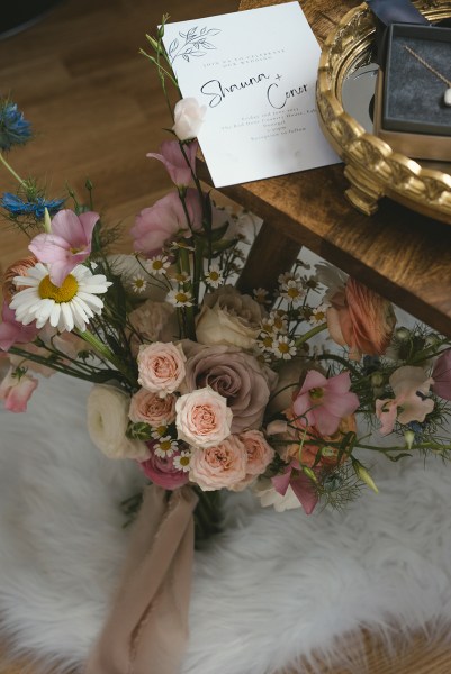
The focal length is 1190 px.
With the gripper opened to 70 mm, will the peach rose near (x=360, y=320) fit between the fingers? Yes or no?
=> yes
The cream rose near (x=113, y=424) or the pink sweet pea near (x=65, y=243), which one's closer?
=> the pink sweet pea
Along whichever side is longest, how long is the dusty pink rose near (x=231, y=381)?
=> approx. 75 mm
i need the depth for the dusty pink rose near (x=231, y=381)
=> approx. 855 mm
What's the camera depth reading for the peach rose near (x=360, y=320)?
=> approx. 800 mm
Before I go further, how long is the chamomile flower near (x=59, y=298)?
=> approx. 60 mm
